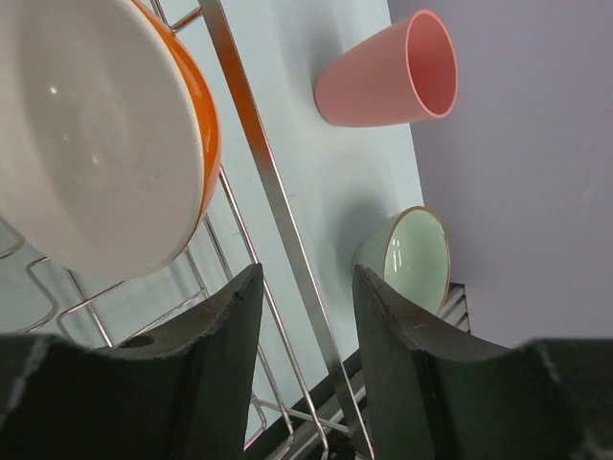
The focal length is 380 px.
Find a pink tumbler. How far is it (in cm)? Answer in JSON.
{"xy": [397, 79], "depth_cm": 26.8}
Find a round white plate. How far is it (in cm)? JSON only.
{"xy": [102, 168], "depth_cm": 12.8}
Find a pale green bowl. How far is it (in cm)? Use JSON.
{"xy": [405, 251], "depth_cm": 39.1}
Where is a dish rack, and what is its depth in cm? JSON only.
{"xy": [307, 431], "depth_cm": 34.6}
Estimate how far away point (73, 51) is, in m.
0.116
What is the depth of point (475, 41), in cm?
42.4
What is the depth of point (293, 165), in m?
0.325
